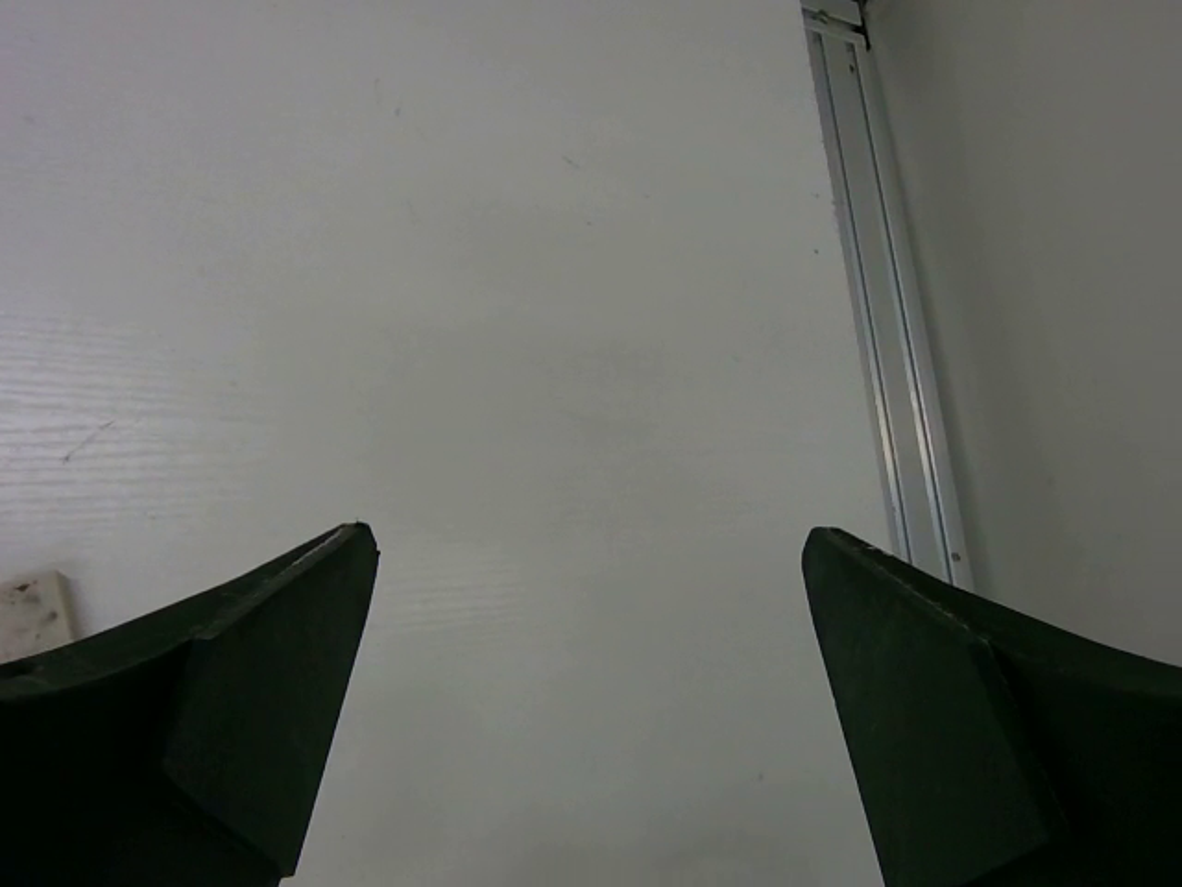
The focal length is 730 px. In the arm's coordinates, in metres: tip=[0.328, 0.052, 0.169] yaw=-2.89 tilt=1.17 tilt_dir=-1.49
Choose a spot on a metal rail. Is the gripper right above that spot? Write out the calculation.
Metal rail: pixel (887, 352)
Going straight down, the gripper lands at: (438, 598)
Offset right in the picture ≈ 0.276 m
Offset up in the picture ≈ 0.160 m
Picture right, in the arm's axes = (cos(yaw), sin(yaw)) = (cos(-2.89), sin(-2.89)) = (-0.969, -0.249)
Picture up, in the arm's axes = (-sin(yaw), cos(yaw)) = (0.249, -0.969)
Move = offset right × picture right + offset up × picture up = 0.276 × (-0.969, -0.249) + 0.160 × (0.249, -0.969) = (-0.228, -0.224) m
Goal = tip + move = (0.328, 0.052) + (-0.228, -0.224) = (0.100, -0.172) m
Length of the move = √((-0.228)² + (-0.224)²) = 0.320 m
Lined up (within 0.02 m)? 0.320 ≥ 0.02, so no
